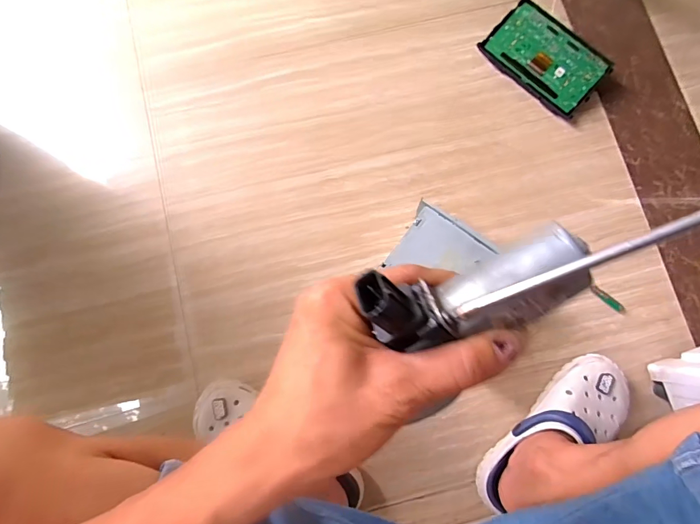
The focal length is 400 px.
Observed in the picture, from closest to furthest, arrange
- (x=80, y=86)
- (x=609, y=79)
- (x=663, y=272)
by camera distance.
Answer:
(x=663, y=272) < (x=609, y=79) < (x=80, y=86)

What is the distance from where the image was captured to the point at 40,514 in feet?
0.730

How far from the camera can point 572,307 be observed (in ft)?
1.982

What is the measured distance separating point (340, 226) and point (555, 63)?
0.441 metres

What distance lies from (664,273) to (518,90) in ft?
1.233

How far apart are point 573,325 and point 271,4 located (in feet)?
2.538

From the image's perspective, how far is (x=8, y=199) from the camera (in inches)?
35.59

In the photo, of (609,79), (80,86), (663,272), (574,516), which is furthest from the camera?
(80,86)

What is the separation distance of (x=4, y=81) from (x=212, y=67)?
3.080ft

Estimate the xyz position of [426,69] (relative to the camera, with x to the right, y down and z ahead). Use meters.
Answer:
(0.134, -0.331, 0.697)

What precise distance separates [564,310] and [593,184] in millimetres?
215

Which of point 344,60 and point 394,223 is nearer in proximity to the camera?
point 394,223

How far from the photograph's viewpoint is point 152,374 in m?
0.653

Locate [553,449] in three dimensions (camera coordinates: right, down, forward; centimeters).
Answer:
(25.1, 23.1, 47.1)

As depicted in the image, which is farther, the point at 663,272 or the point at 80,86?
the point at 80,86

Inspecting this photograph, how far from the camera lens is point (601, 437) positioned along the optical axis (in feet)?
1.696

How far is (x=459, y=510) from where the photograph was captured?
1.847 ft

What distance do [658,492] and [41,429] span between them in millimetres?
447

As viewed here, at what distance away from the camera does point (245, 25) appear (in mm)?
762

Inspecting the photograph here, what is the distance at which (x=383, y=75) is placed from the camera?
715 millimetres

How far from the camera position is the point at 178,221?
0.678 m

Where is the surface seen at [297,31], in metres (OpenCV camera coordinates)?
(-0.094, -0.424, 0.761)
